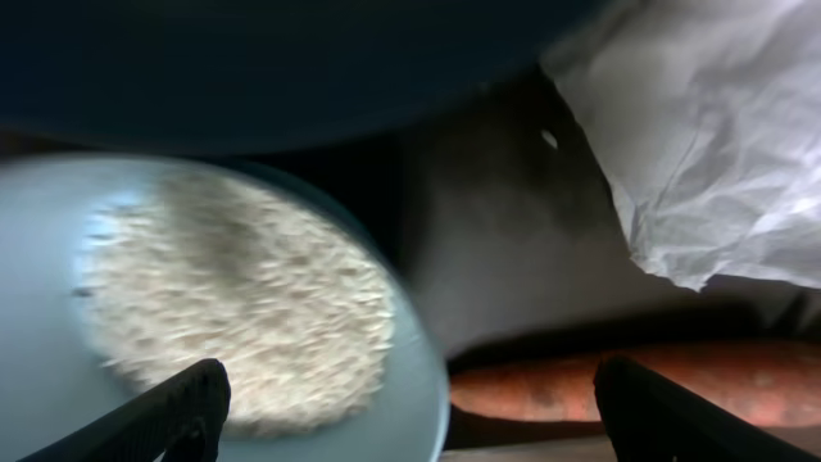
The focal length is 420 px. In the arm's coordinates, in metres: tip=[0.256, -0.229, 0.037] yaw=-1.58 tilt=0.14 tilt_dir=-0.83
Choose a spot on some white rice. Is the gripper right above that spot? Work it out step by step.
White rice: at (228, 280)
Going straight down, the gripper lands at: (400, 309)
Gap right in the image ≈ -0.050 m
Gap up in the image ≈ 0.010 m
Image right, in the arm's axes = (cos(yaw), sin(yaw)) = (cos(-1.58), sin(-1.58)) = (-0.009, -1.000)
Image up, in the arm's axes = (-sin(yaw), cos(yaw)) = (1.000, -0.009)
Move = gap right × image right + gap up × image up = -0.050 × (-0.009, -1.000) + 0.010 × (1.000, -0.009) = (0.010, 0.050) m
New position = tip + move = (0.256, -0.229) + (0.010, 0.050) = (0.266, -0.179) m
Distance to move = √(0.010² + 0.050²) = 0.051 m
Lined up (within 0.02 m)? 0.051 ≥ 0.02, so no
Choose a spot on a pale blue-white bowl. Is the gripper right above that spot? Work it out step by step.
Pale blue-white bowl: at (60, 392)
Going straight down, the gripper lands at: (400, 309)
Gap right in the image ≈ -0.101 m
Gap up in the image ≈ -0.022 m
Image right, in the arm's axes = (cos(yaw), sin(yaw)) = (cos(-1.58), sin(-1.58)) = (-0.009, -1.000)
Image up, in the arm's axes = (-sin(yaw), cos(yaw)) = (1.000, -0.009)
Move = gap right × image right + gap up × image up = -0.101 × (-0.009, -1.000) + (-0.022) × (1.000, -0.009) = (-0.021, 0.101) m
New position = tip + move = (0.256, -0.229) + (-0.021, 0.101) = (0.235, -0.128) m
Distance to move = √((-0.021)² + 0.101²) = 0.103 m
Lined up (within 0.02 m)? 0.103 ≥ 0.02, so no
